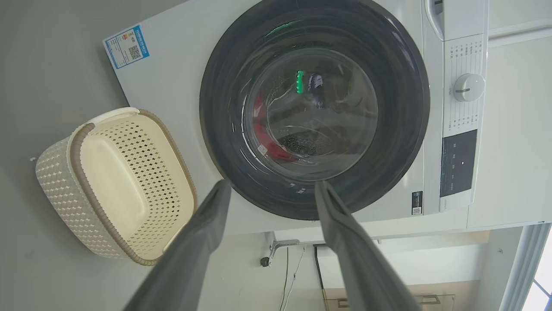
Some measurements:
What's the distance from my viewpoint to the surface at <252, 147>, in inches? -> The depth of the surface at <252, 147> is 21.1 inches.
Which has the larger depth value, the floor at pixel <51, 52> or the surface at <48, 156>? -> Looking at the floor at pixel <51, 52> and the surface at <48, 156>, the one further back is the floor at pixel <51, 52>.
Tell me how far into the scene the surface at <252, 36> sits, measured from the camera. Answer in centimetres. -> The camera sees the surface at <252, 36> at a depth of 40.7 centimetres.
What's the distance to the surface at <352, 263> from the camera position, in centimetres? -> In this image, the depth of the surface at <352, 263> is roughly 6.6 centimetres.
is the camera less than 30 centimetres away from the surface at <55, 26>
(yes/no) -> no
